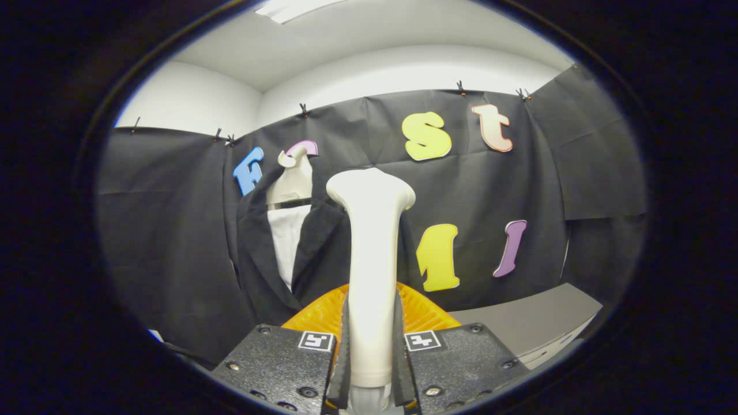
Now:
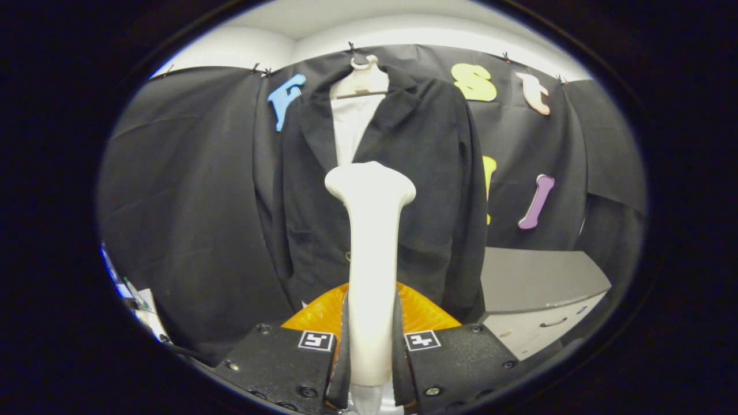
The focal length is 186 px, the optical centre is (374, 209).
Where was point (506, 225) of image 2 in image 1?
[479, 282]
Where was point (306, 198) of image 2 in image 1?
[266, 303]
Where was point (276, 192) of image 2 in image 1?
[244, 291]
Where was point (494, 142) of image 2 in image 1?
[453, 203]
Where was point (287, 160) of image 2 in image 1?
[244, 269]
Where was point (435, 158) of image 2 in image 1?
hidden
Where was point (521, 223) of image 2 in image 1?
[496, 273]
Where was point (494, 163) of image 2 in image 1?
[455, 228]
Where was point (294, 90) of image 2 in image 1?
[254, 166]
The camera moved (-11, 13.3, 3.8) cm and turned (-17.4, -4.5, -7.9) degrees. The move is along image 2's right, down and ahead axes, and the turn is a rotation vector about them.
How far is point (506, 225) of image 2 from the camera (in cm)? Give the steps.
Same point in image 1: (479, 282)
Lens distortion: too large to triangulate
Estimated depth ≈ 64.7 cm
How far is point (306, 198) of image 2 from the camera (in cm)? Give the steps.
Same point in image 1: (266, 303)
Lens distortion: too large to triangulate
Estimated depth ≈ 36.2 cm
